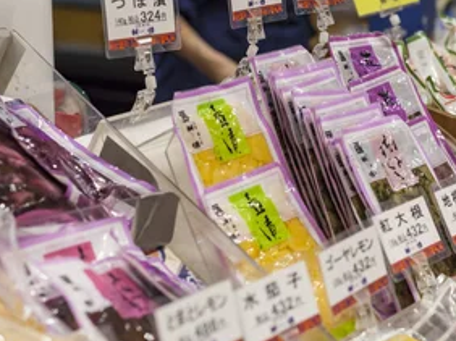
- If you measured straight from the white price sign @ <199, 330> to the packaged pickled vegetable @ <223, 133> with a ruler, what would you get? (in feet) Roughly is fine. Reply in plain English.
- Roughly 1 ft.
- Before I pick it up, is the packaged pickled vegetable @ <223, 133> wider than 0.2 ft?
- Yes.
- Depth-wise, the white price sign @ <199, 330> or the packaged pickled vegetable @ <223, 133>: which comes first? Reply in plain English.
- The white price sign is closer to the camera.
